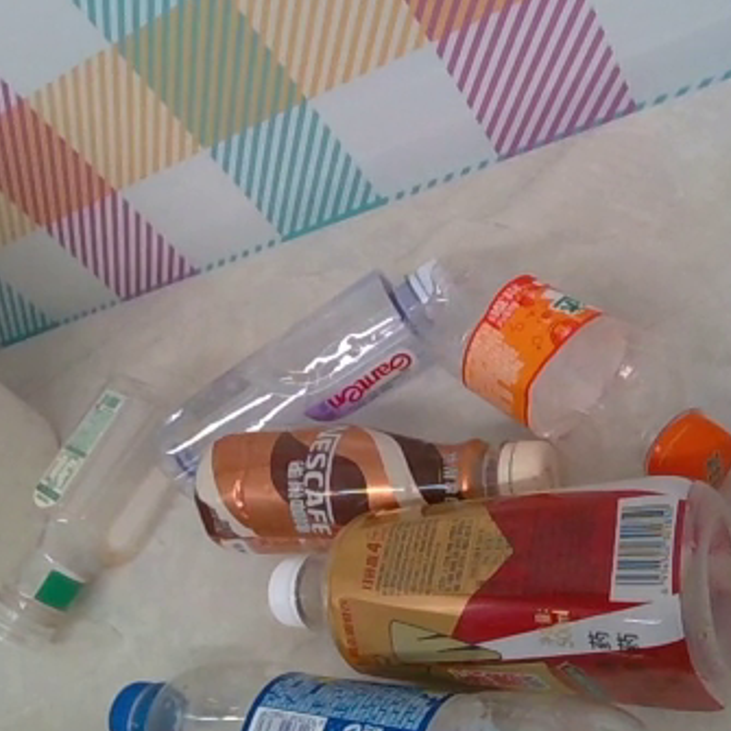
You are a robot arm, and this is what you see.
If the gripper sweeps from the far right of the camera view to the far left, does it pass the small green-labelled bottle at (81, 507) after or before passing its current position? after
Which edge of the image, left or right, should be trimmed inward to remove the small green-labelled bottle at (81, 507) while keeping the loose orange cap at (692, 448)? left
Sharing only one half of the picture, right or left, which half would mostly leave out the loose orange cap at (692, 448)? left
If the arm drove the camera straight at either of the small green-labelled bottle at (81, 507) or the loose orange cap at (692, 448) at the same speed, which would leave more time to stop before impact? the small green-labelled bottle
